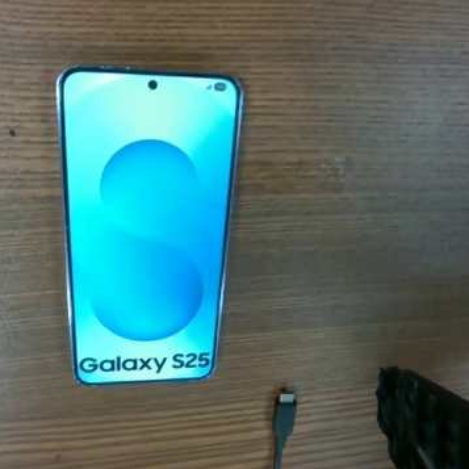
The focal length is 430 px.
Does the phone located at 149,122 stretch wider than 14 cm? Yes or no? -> no
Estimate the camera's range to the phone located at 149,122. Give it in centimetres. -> about 16.7 cm
